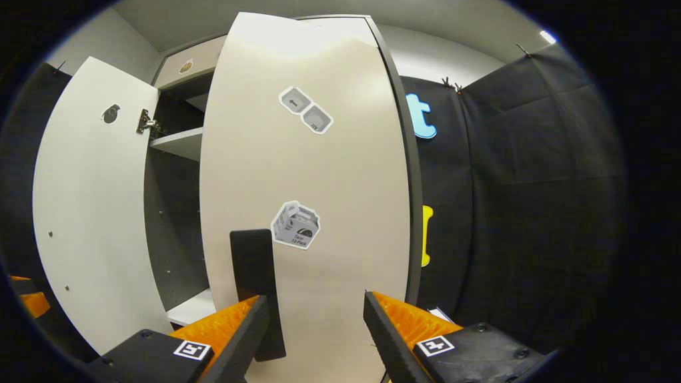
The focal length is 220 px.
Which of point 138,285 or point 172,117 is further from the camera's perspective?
point 172,117

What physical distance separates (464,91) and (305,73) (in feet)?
3.83

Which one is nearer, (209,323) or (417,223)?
(209,323)

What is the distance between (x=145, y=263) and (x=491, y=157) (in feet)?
4.43

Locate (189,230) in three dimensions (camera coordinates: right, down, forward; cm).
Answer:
(-40.1, 11.7, 45.9)

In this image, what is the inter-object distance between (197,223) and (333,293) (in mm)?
465

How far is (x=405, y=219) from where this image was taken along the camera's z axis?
0.29 meters

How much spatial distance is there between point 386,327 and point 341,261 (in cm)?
18.3

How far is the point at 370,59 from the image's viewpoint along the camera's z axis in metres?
0.31

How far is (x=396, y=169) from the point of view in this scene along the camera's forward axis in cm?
29.2

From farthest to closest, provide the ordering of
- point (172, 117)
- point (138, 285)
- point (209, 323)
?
point (172, 117) > point (138, 285) > point (209, 323)

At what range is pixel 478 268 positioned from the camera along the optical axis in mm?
895

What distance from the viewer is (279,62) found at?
277mm

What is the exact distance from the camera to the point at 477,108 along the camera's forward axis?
912mm

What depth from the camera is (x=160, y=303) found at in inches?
10.77

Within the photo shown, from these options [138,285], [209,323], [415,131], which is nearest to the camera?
[209,323]

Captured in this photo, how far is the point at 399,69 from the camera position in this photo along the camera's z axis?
1117 mm

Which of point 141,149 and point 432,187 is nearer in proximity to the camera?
point 141,149

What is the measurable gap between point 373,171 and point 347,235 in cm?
10.4

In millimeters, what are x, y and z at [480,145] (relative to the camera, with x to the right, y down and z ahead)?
(749, -281, 931)

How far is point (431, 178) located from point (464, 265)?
0.57m

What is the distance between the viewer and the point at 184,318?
0.30 meters

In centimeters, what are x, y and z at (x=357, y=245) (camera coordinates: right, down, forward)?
(2.5, 8.2, 27.7)
